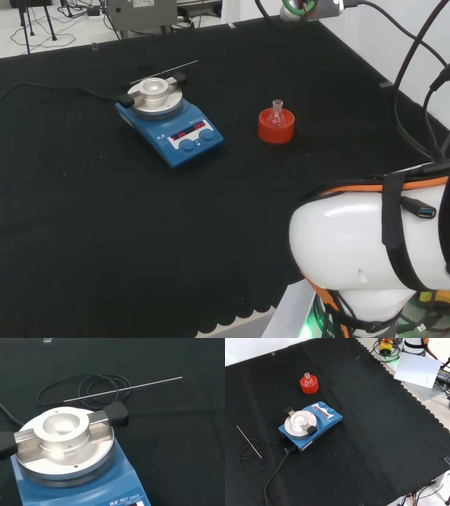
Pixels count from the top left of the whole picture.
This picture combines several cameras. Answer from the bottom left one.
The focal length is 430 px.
1. Given the point at x=69, y=484 and the point at x=30, y=367, return the one closer to the camera.
the point at x=69, y=484
2. Ranking the point at x=146, y=473 and the blue hotplate stirrer at x=78, y=498 by distance from the camera, which comes out farther?
the point at x=146, y=473
3. What's the camera's distance to the point at x=200, y=413?
about 31.4 inches
4. Need to know the nearer one: the point at x=1, y=387 or the point at x=23, y=457.
the point at x=23, y=457
5. Give me the range from the camera to the point at x=184, y=370.
about 36.1 inches
6. If you measured straight from the blue hotplate stirrer at x=78, y=498 to the point at x=69, y=484 with a ruler, what would you get?
about 0.9 inches
7. Distance of the point at x=184, y=370 relative to the point at x=30, y=367?
about 13.2 inches
8. Compute the norm of the vector from the point at x=200, y=413 to the point at x=146, y=473.
about 7.3 inches
